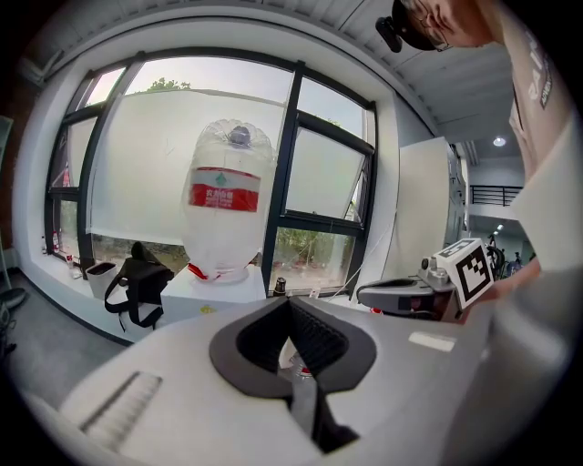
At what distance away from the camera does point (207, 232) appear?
1.014ft

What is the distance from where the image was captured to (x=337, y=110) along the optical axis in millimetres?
1086

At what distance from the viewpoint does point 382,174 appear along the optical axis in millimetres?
1135

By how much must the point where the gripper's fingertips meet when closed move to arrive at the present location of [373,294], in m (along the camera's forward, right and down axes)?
(0.053, 0.107, 0.033)

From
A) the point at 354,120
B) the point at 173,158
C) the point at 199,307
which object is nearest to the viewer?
the point at 199,307

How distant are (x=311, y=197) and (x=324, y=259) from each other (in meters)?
0.634

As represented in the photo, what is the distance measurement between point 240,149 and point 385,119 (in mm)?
1665

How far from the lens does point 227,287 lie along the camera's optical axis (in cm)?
37.7

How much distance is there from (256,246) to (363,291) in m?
0.340

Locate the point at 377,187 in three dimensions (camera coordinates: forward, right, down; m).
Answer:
(1.190, 0.870, -0.443)

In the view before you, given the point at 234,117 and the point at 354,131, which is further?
the point at 354,131

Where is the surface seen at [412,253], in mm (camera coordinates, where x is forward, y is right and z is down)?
(826, 920, 164)

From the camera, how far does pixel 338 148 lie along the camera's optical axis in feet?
3.784

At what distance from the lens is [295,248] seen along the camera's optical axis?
3.918 feet

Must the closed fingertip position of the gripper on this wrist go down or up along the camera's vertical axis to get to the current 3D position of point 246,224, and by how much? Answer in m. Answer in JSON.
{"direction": "up", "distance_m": 0.073}

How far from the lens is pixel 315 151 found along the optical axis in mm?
1094

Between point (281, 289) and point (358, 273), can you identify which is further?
point (358, 273)

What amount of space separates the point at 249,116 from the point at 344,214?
1.248 m

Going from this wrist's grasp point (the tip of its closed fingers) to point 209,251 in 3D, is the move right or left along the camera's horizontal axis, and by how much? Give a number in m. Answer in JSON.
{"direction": "left", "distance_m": 0.209}

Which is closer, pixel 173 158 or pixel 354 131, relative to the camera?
pixel 173 158

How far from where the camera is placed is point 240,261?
39.7 centimetres

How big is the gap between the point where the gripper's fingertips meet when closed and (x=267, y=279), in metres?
0.957

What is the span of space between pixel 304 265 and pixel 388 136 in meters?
1.547

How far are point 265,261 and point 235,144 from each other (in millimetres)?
804

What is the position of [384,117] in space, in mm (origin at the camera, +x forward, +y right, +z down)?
(1037, 1016, -1217)

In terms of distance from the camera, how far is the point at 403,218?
92.8 cm

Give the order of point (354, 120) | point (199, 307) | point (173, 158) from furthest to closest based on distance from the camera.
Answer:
point (354, 120), point (173, 158), point (199, 307)
